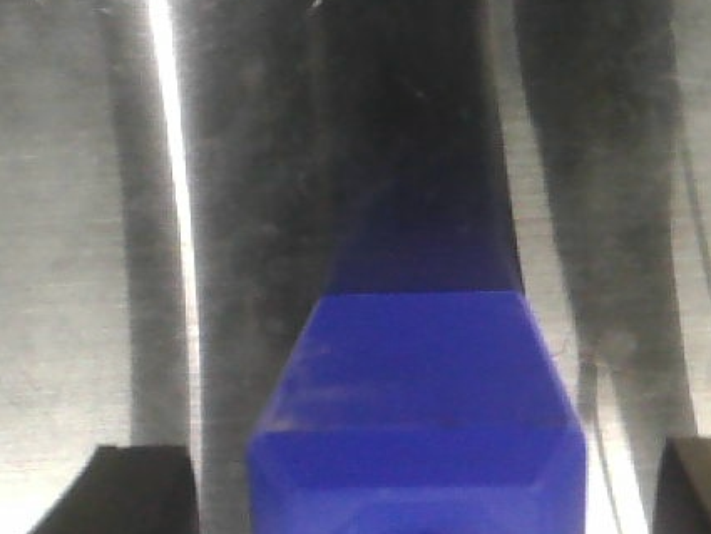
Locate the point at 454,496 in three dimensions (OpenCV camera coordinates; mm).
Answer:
(12, 29, 103)

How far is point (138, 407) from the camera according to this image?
7.26 inches

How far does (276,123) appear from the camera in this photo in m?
0.168

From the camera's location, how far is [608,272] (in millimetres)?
169

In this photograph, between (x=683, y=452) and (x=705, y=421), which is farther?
(x=705, y=421)

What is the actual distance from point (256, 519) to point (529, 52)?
10.3 centimetres

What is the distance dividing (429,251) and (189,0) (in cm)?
6.8

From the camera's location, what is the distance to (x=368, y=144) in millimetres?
167

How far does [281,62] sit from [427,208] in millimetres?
41

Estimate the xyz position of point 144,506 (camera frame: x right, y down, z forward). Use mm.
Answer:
(-23, 27, 95)

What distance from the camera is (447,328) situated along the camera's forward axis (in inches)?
5.80

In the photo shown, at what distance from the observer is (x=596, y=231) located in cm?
16.8

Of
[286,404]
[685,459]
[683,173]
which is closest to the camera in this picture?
[685,459]

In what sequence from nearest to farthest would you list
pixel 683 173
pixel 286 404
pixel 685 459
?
pixel 685 459
pixel 286 404
pixel 683 173

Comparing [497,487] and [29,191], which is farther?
[29,191]

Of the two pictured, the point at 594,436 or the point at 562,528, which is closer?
the point at 562,528

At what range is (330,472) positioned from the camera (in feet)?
0.345

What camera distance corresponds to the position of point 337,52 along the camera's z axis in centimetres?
16.4

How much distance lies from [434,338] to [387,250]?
3.4 cm

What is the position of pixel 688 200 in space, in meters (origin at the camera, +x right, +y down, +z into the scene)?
(0.068, -0.014, 0.165)

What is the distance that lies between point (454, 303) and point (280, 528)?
6.9 centimetres

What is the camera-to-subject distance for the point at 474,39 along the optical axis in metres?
0.161

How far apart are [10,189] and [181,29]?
48mm
